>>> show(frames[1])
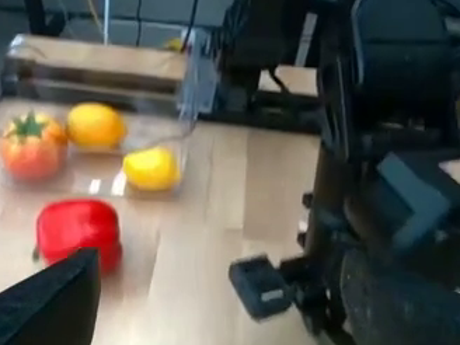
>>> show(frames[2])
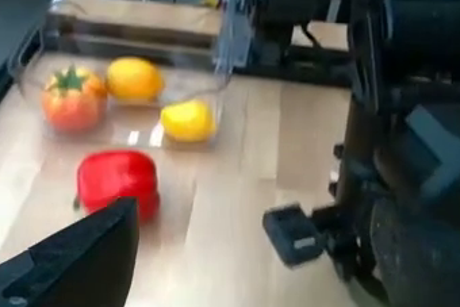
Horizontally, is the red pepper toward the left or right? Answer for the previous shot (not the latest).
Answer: Left.
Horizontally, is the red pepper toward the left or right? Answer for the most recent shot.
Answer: Left.
